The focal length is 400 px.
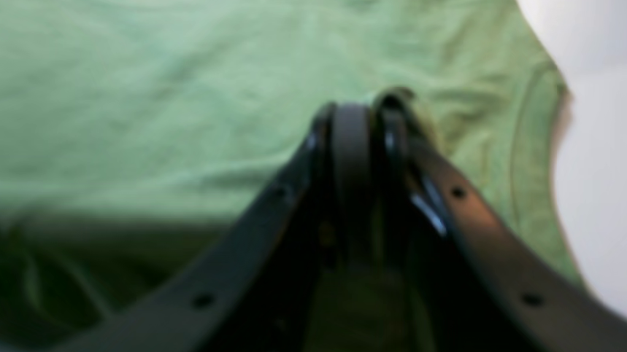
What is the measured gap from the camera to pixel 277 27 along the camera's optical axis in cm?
33.2

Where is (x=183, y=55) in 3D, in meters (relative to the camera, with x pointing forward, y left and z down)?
(0.342, 0.104, -0.099)

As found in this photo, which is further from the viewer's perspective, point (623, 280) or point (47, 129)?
point (47, 129)

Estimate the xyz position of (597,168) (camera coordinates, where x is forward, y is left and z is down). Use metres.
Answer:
(0.209, -0.163, -0.004)

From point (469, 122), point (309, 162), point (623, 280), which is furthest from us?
point (469, 122)

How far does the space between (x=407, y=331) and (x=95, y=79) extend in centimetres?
31.1

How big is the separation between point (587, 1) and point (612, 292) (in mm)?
222

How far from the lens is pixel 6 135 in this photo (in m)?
0.33

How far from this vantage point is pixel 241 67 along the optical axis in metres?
0.32

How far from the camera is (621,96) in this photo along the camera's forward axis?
0.23 m

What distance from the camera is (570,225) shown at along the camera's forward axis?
0.20m

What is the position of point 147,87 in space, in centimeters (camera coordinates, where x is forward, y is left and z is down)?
(32.8, 12.6, -6.9)

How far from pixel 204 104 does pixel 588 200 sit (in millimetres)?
260

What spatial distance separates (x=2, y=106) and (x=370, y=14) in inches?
11.91

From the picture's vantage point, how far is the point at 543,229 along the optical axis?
7.87 inches

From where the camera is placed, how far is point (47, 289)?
0.23m

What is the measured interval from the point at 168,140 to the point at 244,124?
0.06 m

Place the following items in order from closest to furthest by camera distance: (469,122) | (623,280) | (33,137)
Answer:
(623,280), (469,122), (33,137)

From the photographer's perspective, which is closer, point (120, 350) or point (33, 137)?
point (120, 350)

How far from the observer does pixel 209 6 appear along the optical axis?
37.0 centimetres

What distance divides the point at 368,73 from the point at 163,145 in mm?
150

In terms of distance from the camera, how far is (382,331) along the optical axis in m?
0.18

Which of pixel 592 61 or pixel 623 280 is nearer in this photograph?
pixel 623 280
